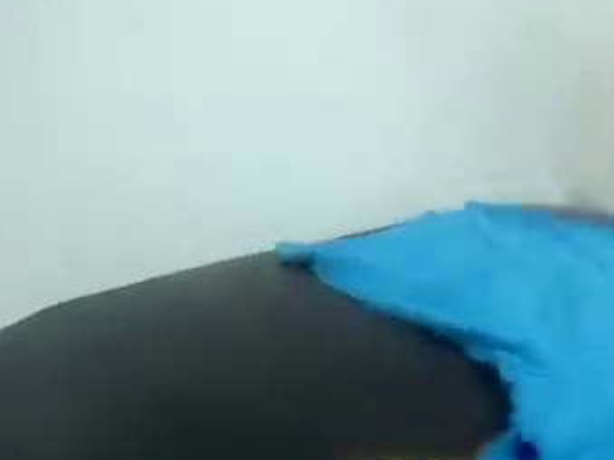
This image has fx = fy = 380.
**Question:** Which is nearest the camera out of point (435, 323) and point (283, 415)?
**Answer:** point (283, 415)

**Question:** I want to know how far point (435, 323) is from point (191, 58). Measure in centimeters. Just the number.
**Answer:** 51.2

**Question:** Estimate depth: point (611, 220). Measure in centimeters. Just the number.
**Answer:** 54.7

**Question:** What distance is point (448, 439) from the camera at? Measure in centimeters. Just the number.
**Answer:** 15.3

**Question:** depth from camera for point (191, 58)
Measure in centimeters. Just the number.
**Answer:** 53.2

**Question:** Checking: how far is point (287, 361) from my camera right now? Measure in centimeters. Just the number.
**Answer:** 25.8

